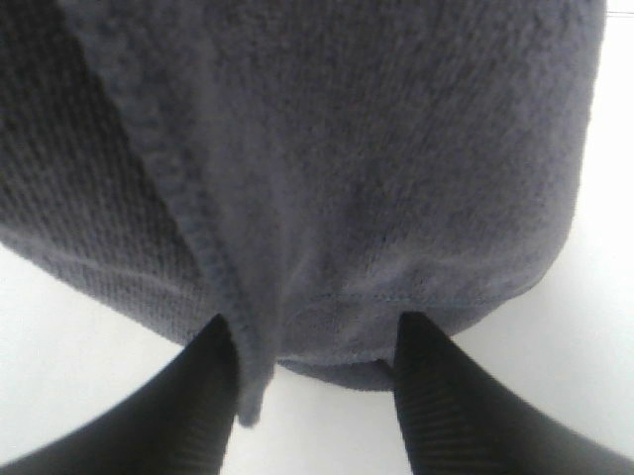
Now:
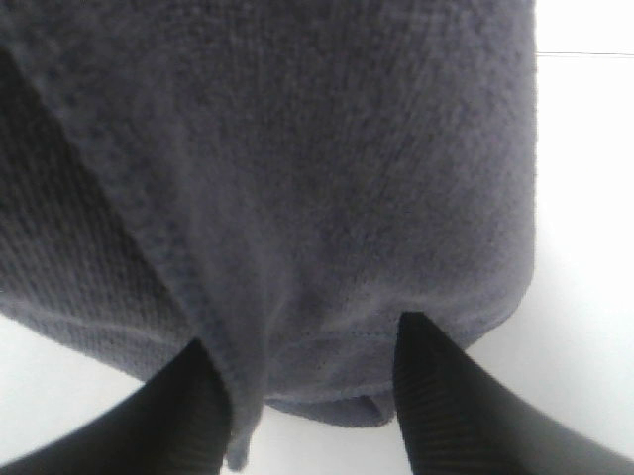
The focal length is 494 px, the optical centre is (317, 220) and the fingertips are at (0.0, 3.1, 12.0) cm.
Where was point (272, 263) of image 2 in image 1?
[297, 217]
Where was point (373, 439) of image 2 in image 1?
[387, 404]
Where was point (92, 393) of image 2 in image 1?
[108, 344]
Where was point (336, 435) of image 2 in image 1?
[350, 399]
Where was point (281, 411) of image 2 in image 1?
[297, 372]
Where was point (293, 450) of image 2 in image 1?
[307, 412]
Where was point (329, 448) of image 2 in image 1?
[342, 412]
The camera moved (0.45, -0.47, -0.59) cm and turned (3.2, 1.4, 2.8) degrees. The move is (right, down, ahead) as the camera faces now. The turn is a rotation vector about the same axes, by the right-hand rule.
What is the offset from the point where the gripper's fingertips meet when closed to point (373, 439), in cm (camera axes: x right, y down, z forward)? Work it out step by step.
Same point in image 1: (387, 404)
Lens distortion: small
Corrected for the turn = (387, 404) rotated by (-3.2, -1.4, -2.8) degrees = (386, 432)
Shift in x = 386 − 373 = 13 px
Pixels from centre = 386 − 317 = 69 px
Depth = (focal length × move right − pixels from centre × move ahead) / shift = (494 × 0.45 − 69 × (-0.59)) / 13 = (222.3 − (-40.71)) / 13 = 263.01 / 13 = 20.2 cm
Right of the camera = (x − centre x) × depth / focal length = (373 − 317) × 20.2 / 494 = 2.3 cm
Down from the camera = (y − centre y) × depth / focal length = (439 − 220) × 20.2 / 494 = 9.0 cm
From the fingertips = (right, down, depth) − fingertips = (2.3, 9.0, 20.2) − (0.0, 3.1, 12.0) = (2.3, 5.9, 8.2) cm
Between the fingers? no
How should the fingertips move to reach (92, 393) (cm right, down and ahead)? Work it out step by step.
Same point in image 1: (108, 344)
Lens distortion: small
Corrected for the turn = (108, 344) rotated by (-3.2, -1.4, -2.8) degrees = (97, 386)
Shift in y = 386 − 393 = -7 px, too small to triangulate
Estimated depth ≈ 21.8 cm
Right of the camera ≈ -9.8 cm
Down from the camera ≈ 7.5 cm
From the fingertips = (right, down, depth) − fingertips = (-9.8, 7.5, 21.8) − (0.0, 3.1, 12.0) = (-9.8, 4.4, 9.8) cm
Between the fingers? no
